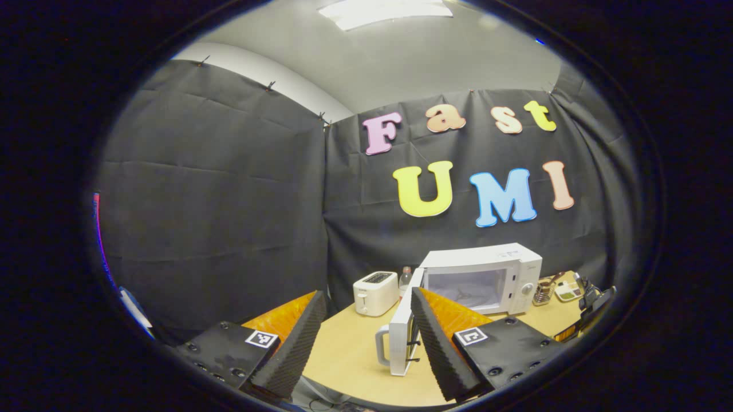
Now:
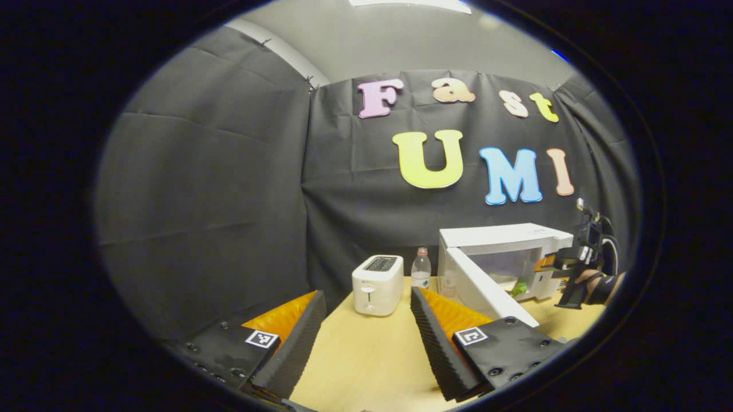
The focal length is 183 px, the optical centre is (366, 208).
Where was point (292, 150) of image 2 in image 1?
[313, 188]
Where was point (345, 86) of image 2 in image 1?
[353, 123]
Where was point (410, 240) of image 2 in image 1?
[410, 260]
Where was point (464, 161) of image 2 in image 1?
[455, 189]
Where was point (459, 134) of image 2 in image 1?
[450, 164]
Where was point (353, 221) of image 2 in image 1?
[364, 244]
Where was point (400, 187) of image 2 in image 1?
[401, 216]
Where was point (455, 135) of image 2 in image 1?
[446, 166]
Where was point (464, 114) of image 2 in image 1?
[455, 142]
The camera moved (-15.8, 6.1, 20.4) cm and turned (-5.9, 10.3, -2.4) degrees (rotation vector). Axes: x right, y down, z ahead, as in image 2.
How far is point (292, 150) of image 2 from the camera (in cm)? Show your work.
In image 1: (313, 188)
Lens distortion: too large to triangulate
Depth by eye ≈ 88.8 cm
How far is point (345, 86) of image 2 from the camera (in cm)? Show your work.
In image 1: (353, 123)
Lens distortion: too large to triangulate
Depth by eye ≈ 106.2 cm
